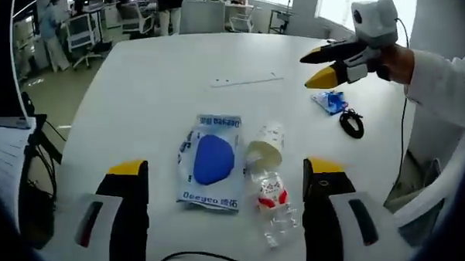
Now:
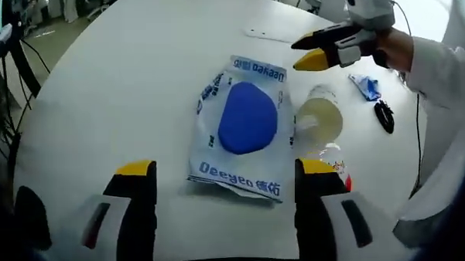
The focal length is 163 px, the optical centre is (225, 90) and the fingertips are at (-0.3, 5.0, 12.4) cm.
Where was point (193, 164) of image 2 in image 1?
[179, 193]
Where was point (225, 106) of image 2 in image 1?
[196, 155]
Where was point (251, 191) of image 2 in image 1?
[216, 206]
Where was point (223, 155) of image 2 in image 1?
[197, 186]
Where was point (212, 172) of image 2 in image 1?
[191, 196]
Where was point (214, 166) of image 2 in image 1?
[192, 193]
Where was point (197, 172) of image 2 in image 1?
[181, 197]
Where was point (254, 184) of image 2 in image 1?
[219, 201]
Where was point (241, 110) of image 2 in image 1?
[207, 155]
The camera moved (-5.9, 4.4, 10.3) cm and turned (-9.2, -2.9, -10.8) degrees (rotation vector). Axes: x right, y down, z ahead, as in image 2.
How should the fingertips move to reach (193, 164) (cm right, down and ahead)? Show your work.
Same point in image 1: (179, 193)
Lens distortion: too large to triangulate
Depth by eye ≈ 14.0 cm
Right of the camera ≈ -3.0 cm
Down from the camera ≈ 7.0 cm
From the fingertips = (right, down, depth) - fingertips = (-3.0, 7.0, 14.0) - (-0.3, 5.0, 12.4) = (-2.7, 2.0, 1.6) cm
Would the fingertips close on that exact spot? no
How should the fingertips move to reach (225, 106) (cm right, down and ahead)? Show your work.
Same point in image 1: (196, 155)
Lens distortion: too large to triangulate
Depth by eye ≈ 20.9 cm
Right of the camera = (x - centre x) × depth / focal length = (225 - 225) × 20.9 / 163 = 0.0 cm
Down from the camera = (y - centre y) × depth / focal length = (106 - 90) × 20.9 / 163 = 2.1 cm
From the fingertips = (right, down, depth) - fingertips = (0.0, 2.1, 20.9) - (-0.3, 5.0, 12.4) = (0.3, -2.9, 8.5) cm
Would the fingertips close on that exact spot? no
